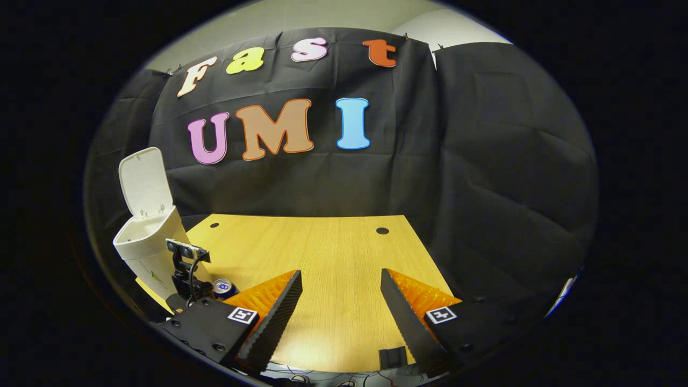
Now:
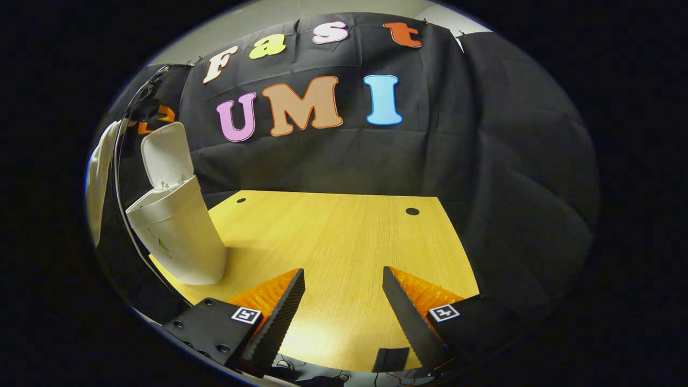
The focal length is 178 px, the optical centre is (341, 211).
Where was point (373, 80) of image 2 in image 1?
[345, 104]
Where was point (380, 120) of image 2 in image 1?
[349, 145]
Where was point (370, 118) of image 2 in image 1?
[339, 143]
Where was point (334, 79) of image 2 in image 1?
[307, 102]
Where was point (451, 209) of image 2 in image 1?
[417, 227]
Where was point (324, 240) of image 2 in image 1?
[304, 264]
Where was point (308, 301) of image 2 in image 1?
[300, 318]
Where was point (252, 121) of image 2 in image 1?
[224, 143]
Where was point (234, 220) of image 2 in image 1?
[212, 246]
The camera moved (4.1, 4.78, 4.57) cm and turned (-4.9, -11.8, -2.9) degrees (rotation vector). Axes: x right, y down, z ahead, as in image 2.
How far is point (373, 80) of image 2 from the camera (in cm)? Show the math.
Same point in image 1: (345, 104)
Lens distortion: too large to triangulate
Depth ≈ 61.7 cm
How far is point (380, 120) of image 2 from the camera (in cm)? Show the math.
Same point in image 1: (349, 145)
Lens distortion: too large to triangulate
Depth ≈ 72.7 cm
